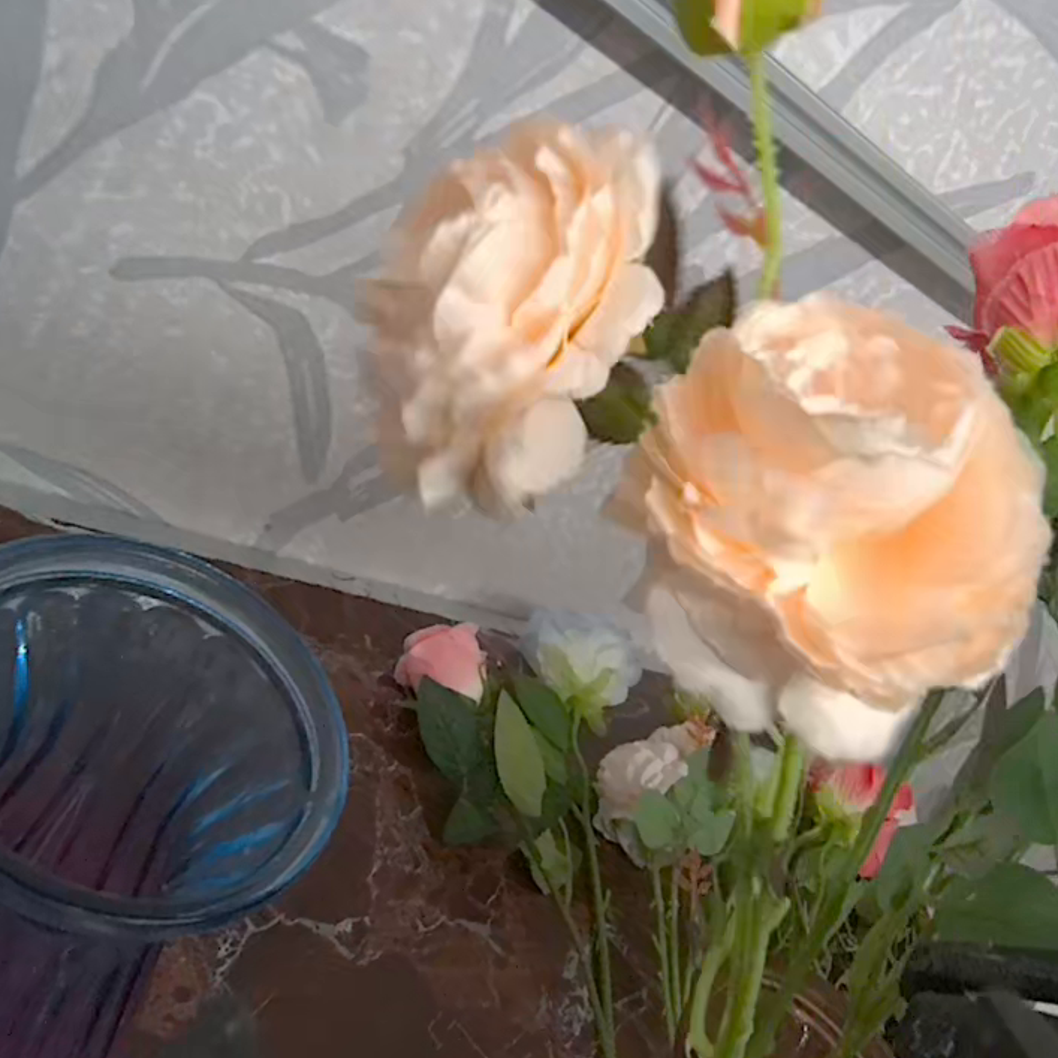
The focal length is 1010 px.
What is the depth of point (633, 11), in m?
0.487
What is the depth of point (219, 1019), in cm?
9.0
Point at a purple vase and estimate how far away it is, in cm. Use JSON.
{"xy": [114, 728], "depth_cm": 26.5}
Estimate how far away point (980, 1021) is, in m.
0.091
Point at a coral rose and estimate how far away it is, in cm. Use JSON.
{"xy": [832, 478], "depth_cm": 15.6}
